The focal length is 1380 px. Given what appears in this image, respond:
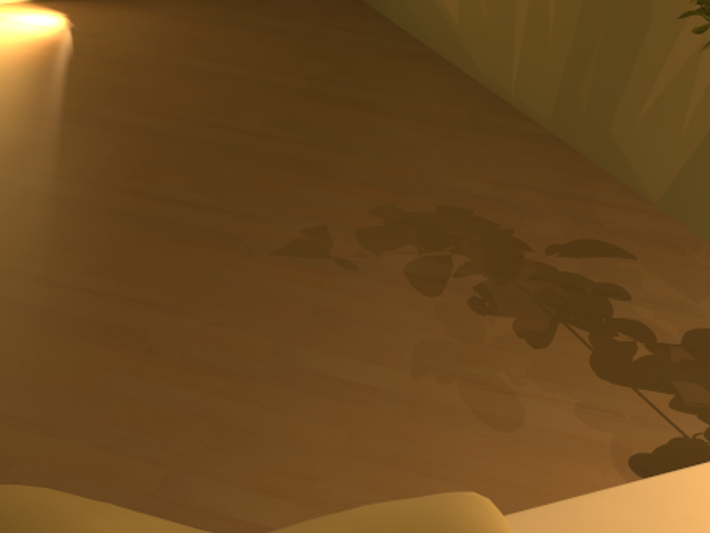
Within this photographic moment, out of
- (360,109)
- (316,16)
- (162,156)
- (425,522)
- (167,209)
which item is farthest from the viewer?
(316,16)

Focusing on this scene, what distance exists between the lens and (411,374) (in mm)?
2194

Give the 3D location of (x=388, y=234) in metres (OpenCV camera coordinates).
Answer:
(0.06, -0.06, 2.64)

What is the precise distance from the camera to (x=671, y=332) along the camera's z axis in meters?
2.36

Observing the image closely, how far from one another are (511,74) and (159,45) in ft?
2.93

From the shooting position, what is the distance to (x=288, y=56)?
3.50 m

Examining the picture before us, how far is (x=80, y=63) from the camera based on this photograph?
3.37 meters

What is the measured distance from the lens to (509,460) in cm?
200

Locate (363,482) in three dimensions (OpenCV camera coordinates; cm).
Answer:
(1, 30, 193)

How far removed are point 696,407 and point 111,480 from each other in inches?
36.0

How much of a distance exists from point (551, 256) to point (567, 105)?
23.5 inches

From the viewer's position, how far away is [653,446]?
6.73 feet

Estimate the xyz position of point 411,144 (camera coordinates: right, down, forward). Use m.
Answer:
(0.13, -0.27, 3.05)

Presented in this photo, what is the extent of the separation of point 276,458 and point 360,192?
3.09ft

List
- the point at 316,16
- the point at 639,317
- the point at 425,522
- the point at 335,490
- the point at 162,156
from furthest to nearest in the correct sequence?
the point at 316,16 → the point at 162,156 → the point at 639,317 → the point at 335,490 → the point at 425,522

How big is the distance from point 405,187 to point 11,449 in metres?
1.14

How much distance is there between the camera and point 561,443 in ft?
6.71

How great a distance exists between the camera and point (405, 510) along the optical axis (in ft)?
3.88

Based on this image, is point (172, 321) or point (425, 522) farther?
point (172, 321)

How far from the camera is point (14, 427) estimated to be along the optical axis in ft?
6.59

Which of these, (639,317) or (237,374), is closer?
(237,374)

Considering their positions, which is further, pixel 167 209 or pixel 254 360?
pixel 167 209

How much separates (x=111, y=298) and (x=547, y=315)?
749mm
